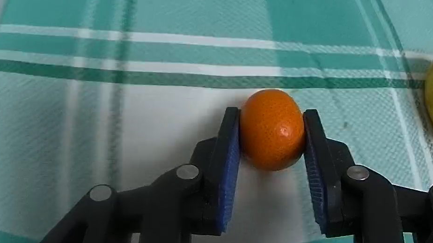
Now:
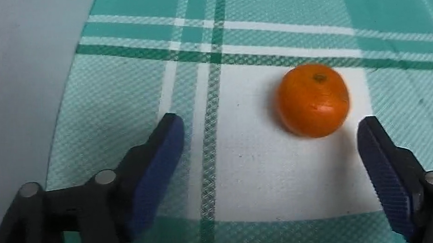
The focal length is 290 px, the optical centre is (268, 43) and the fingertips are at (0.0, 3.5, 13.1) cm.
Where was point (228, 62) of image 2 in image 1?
[132, 81]
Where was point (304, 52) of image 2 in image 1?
[216, 69]
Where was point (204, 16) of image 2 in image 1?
[111, 26]
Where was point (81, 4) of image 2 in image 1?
out of view
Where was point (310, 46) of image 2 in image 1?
[223, 62]
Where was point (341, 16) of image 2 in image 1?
[261, 26]
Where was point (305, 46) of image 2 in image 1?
[218, 63]
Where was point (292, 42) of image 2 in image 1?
[204, 58]
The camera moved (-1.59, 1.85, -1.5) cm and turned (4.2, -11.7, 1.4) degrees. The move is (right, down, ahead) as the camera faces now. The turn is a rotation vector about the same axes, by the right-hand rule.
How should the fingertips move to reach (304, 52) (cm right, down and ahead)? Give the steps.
Same point in image 1: (216, 69)
Lens distortion: small
With the camera's turn undone = (216, 69) rotated by (-4.2, 11.7, -1.4) degrees = (276, 91)
Disparity in y = 91 - 52 = 39 px
Pixels from centre = 91 - 43 = 48 px
Depth = (focal length * move down - pixels from centre * move ahead) / disparity = (290 * 1.85 - 48 * (-1.5)) / 39 = (536.5 - (-72)) / 39 = 608.5 / 39 = 15.6 cm
Right of the camera = (x - centre x) * depth / focal length = (304 - 268) * 15.6 / 290 = 1.9 cm
Down from the camera = (y - centre y) * depth / focal length = (52 - 43) * 15.6 / 290 = 0.5 cm
From the fingertips = (right, down, depth) - fingertips = (1.9, 0.5, 15.6) - (0.0, 3.5, 13.1) = (1.9, -3.0, 2.5) cm
Between the fingers? no
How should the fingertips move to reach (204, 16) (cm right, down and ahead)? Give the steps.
Same point in image 1: (111, 26)
Lens distortion: significant, but it mostly cancels in the depth
With the camera's turn undone = (111, 26) rotated by (-4.2, 11.7, -1.4) degrees = (181, 51)
Disparity in y = 51 - 16 = 35 px
Pixels from centre = 51 - 43 = 8 px
Depth = (focal length * move down - pixels from centre * move ahead) / disparity = (290 * 1.85 - 8 * (-1.5)) / 35 = (536.5 - (-12)) / 35 = 548.5 / 35 = 15.7 cm
Right of the camera = (x - centre x) * depth / focal length = (204 - 268) * 15.7 / 290 = -3.5 cm
Down from the camera = (y - centre y) * depth / focal length = (16 - 43) * 15.7 / 290 = -1.5 cm
From the fingertips = (right, down, depth) - fingertips = (-3.5, -1.5, 15.7) - (0.0, 3.5, 13.1) = (-3.5, -5.0, 2.6) cm
Between the fingers? no
